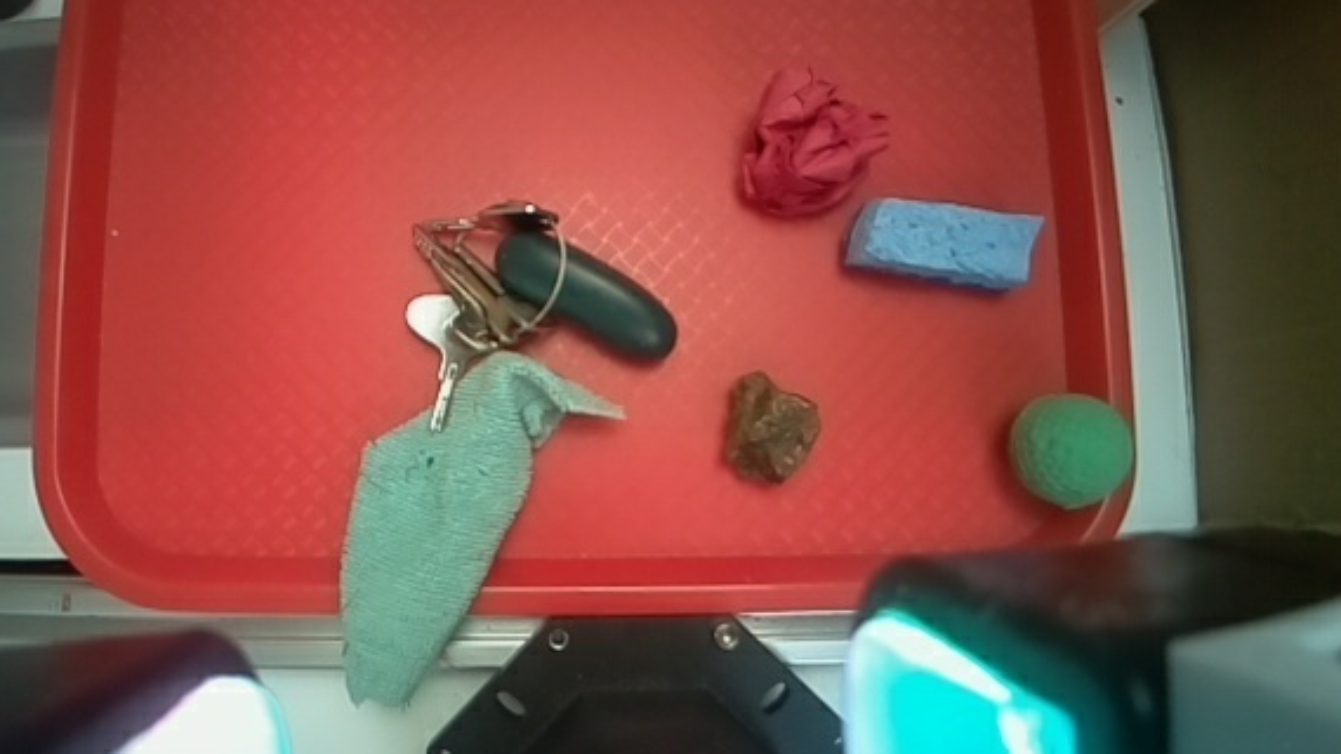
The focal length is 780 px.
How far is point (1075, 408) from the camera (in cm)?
26.5
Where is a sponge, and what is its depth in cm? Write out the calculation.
Location: (943, 243)
Endpoints: (852, 231), (1034, 256)
Apparent size = sqrt((1034 - 852)^2 + (256 - 231)^2) = 184 px
Actual size ≈ 6.8 cm
Depth = focal length * actual size / apparent size = 780 * 6.8 / 184 = 28.8 cm
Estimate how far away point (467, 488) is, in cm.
26.5
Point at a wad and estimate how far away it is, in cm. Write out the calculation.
Location: (809, 142)
Endpoints: (763, 213), (840, 95)
Apparent size = sqrt((840 - 763)^2 + (213 - 95)^2) = 141 px
Actual size ≈ 5.1 cm
Depth = focal length * actual size / apparent size = 780 * 5.1 / 141 = 28.2 cm
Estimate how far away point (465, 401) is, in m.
0.272
